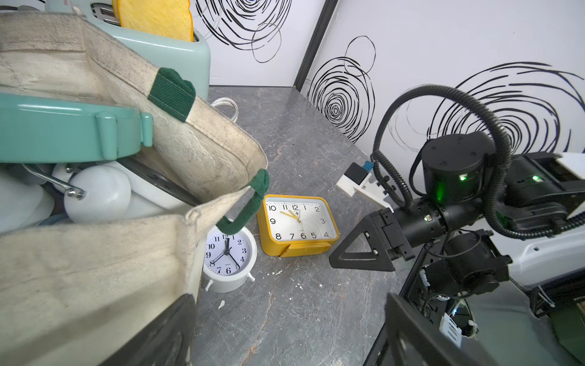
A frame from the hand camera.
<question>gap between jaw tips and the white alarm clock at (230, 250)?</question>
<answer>23.1 cm.</answer>
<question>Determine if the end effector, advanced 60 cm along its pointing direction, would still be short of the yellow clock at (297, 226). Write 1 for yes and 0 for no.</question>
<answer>0</answer>
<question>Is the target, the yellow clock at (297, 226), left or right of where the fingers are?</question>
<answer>Right.</answer>
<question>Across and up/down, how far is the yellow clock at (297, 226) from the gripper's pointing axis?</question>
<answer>Right: 1.3 cm, then down: 15.1 cm.</answer>
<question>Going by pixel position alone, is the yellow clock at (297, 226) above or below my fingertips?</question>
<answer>Above.</answer>
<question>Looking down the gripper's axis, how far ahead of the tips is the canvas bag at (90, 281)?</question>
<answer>0.5 cm.</answer>
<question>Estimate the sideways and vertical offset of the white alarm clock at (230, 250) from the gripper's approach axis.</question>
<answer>Left: 8.9 cm, then down: 13.1 cm.</answer>
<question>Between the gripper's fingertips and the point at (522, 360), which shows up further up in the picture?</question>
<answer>The gripper's fingertips.</answer>
